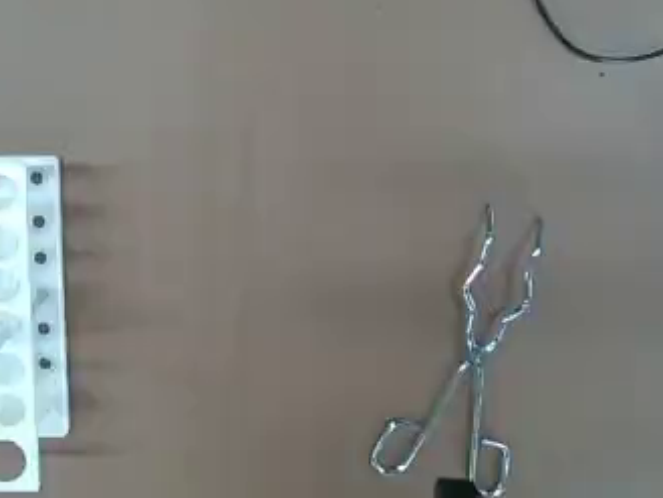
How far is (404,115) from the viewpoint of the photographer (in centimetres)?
59.1

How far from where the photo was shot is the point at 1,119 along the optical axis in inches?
21.94

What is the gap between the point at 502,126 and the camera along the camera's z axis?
600 millimetres

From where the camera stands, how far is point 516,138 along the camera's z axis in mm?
603

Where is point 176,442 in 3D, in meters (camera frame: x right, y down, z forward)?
(-0.124, 0.154, 0.616)

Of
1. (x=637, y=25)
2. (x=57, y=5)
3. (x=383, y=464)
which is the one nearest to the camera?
(x=57, y=5)

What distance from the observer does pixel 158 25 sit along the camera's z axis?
0.559 metres

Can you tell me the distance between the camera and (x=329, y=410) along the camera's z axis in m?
0.625

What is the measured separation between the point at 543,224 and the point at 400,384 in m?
0.165

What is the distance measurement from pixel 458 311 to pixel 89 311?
286 millimetres

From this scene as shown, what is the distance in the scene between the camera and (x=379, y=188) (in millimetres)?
598

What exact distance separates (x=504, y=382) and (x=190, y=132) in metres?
0.314

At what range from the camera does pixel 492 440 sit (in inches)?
25.37

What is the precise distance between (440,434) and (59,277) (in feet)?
1.061

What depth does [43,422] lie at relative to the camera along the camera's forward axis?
1.929ft

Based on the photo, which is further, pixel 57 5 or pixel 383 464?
pixel 383 464

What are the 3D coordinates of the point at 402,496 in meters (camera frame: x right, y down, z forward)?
(0.056, 0.201, 0.645)

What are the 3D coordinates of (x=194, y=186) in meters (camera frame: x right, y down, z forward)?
(-0.104, -0.047, 0.582)

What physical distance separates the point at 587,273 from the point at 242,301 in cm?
26.8

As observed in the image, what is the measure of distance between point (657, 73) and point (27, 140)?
473 millimetres

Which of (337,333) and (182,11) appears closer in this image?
(182,11)

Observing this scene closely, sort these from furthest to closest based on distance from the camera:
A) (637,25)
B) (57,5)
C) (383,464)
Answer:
(383,464) > (637,25) > (57,5)

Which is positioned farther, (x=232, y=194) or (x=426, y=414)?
(x=426, y=414)
